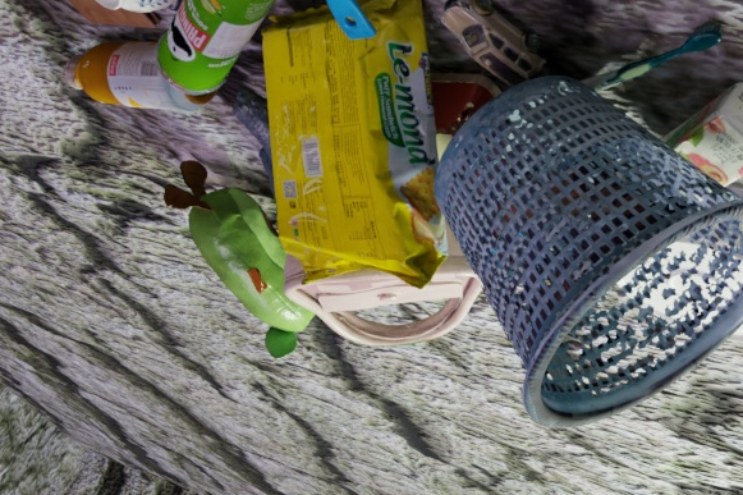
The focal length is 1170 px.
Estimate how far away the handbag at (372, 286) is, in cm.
118.0
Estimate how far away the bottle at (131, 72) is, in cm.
119.8
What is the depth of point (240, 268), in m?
1.307
